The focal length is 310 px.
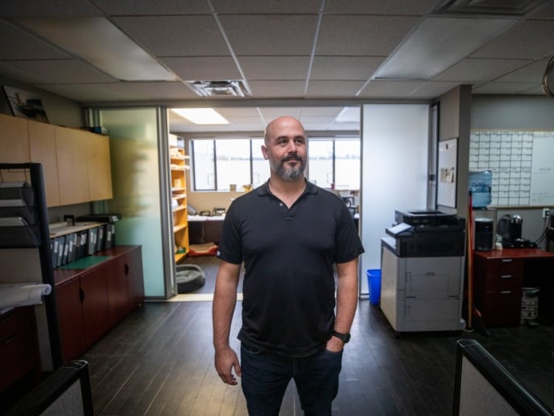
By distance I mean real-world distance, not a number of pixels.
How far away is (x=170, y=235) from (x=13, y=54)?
7.28 ft

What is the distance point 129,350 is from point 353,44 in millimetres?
3065

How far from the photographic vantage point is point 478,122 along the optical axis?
11.4 feet

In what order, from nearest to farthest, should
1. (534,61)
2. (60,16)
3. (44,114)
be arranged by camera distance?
(60,16) → (534,61) → (44,114)

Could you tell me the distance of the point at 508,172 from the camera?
3516 millimetres

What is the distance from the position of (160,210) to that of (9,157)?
1554 millimetres

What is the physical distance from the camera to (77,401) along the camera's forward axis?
2.75ft

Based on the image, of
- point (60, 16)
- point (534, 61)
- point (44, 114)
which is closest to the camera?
point (60, 16)

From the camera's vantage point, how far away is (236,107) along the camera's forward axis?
12.0ft

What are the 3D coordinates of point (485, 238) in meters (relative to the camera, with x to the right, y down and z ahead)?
(2.06, 0.30, 3.01)

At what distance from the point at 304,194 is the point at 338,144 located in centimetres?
625

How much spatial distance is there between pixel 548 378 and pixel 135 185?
14.0ft

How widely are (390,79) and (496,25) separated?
3.51 ft

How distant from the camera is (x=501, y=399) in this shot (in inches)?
27.9

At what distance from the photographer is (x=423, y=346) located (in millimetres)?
2714

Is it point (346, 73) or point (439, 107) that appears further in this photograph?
point (439, 107)

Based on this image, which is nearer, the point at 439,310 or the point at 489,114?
the point at 439,310

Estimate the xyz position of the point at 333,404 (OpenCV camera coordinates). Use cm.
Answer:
(38, 130, 206)

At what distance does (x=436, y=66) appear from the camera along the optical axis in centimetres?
253

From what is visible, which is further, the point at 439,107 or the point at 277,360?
the point at 439,107

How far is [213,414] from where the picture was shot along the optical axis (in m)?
2.02

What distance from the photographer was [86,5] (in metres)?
1.67

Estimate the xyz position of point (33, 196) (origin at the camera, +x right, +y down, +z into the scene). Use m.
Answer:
(-1.42, -0.07, 1.89)
